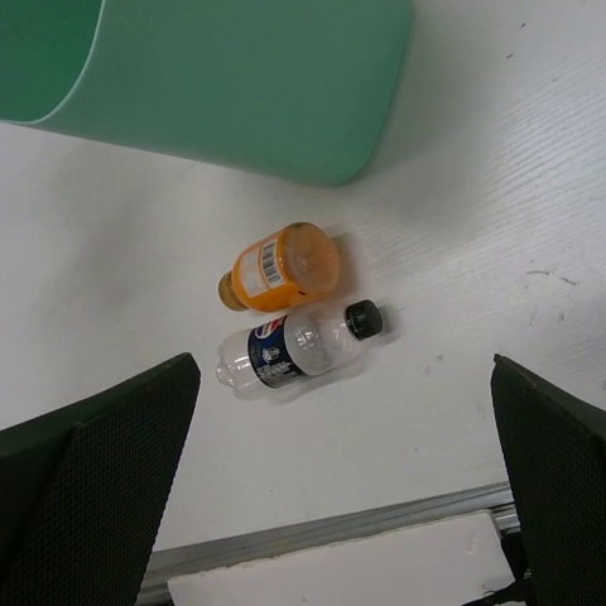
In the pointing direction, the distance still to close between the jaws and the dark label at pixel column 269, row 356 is 6 inches.
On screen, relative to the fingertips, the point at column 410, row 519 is lower.
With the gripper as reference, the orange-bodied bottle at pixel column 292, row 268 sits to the left.
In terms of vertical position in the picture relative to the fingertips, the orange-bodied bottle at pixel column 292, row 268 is further up.
